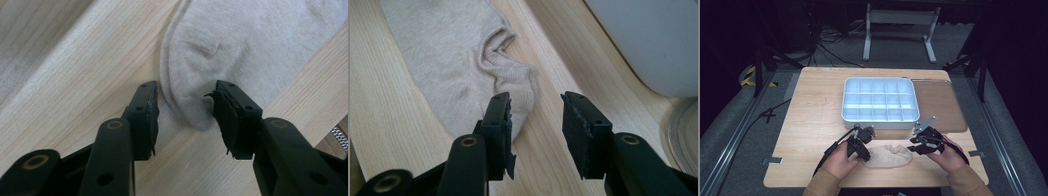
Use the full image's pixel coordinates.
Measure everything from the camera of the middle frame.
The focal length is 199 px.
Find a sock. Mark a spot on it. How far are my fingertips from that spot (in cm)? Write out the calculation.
Where the fingertips would meet: at (535, 105), depth ~ 11.2 cm
Sock: at (450, 61), depth ~ 16.5 cm
Forward = object depth - fingertip depth = 16.5 - 11.2 = 5.3 cm
Right of the fingertips ~ -6.7 cm
Down from the fingertips ~ -3.3 cm
Straight-line distance = sqrt(forward**2 + right**2 + down**2) = sqrt(5.3**2 + (-6.7)**2 + (-3.3)**2) = 9.2 cm
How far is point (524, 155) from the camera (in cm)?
14.9
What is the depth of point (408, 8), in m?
0.175
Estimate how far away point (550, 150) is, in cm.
14.9
